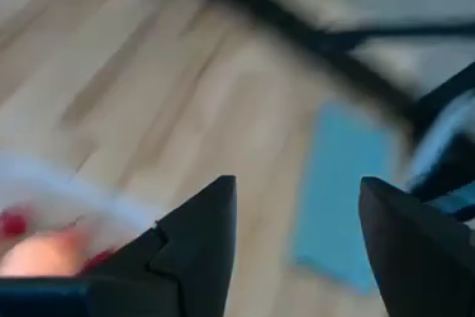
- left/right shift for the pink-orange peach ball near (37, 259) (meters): left: 0.168
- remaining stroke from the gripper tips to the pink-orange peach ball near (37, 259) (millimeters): 138
